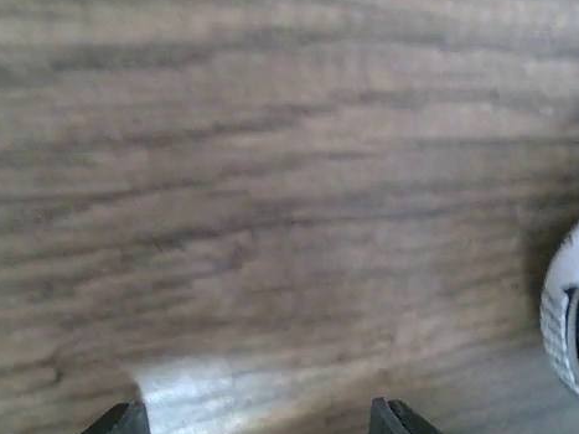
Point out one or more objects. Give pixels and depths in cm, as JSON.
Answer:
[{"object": "counter", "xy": [227, 138], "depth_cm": 8.4}]

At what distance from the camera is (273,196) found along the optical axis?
9.0cm

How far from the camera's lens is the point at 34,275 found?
0.253 feet

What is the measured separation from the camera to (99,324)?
0.084 meters

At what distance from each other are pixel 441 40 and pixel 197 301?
0.219 feet

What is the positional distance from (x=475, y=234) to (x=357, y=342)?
0.118 feet

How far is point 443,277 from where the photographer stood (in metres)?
0.112

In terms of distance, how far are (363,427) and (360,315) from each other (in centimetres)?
3.2

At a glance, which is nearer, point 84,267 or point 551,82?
point 84,267

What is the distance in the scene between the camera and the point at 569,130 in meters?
0.114

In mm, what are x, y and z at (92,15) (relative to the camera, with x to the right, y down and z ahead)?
(-29, -29, 71)

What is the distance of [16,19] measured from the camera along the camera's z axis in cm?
6.7

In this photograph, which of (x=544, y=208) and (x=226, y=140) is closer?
(x=226, y=140)

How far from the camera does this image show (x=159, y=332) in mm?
88

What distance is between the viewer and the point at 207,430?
0.099 meters

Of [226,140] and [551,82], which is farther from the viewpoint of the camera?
[551,82]

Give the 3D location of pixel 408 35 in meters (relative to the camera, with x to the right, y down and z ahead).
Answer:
(0.021, -0.033, 0.092)

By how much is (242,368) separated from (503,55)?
0.082 m
